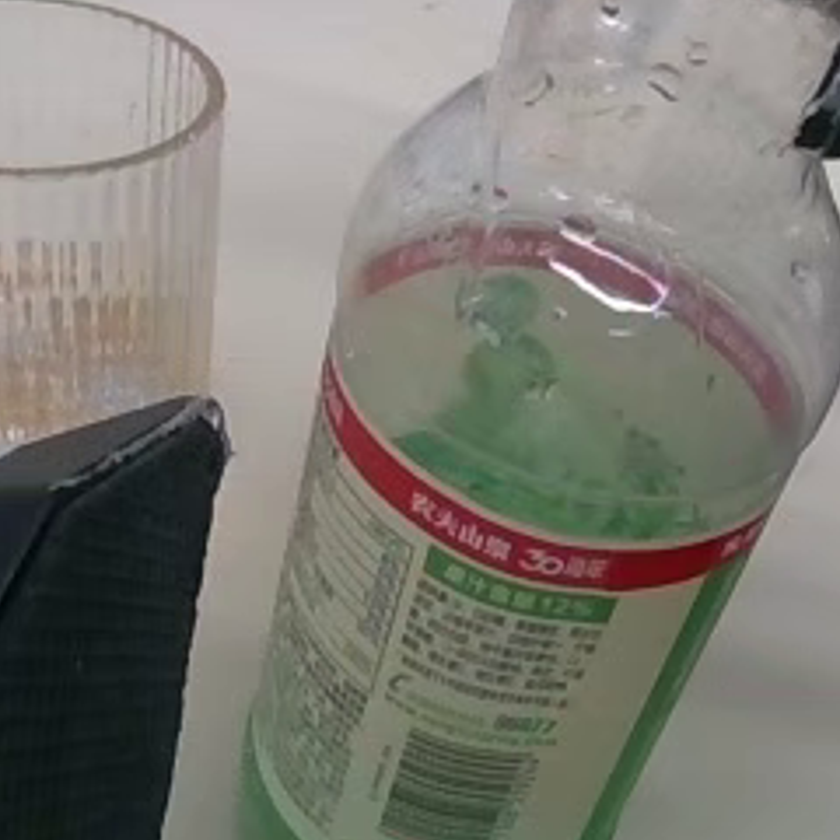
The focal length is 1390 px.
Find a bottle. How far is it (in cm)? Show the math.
Location: (586, 351)
Edges: (366, 193), (838, 370)
Span in the image = sqrt((838 - 366)**2 + (370 - 193)**2) = 504 px
Physical span ~ 6.0 cm
Distance = focal length * physical span / span in the image = 1390 * 6.0 / 504 = 16.5 cm
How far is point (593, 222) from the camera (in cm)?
15.2
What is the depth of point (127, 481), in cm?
8.2
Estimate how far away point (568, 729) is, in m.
0.180
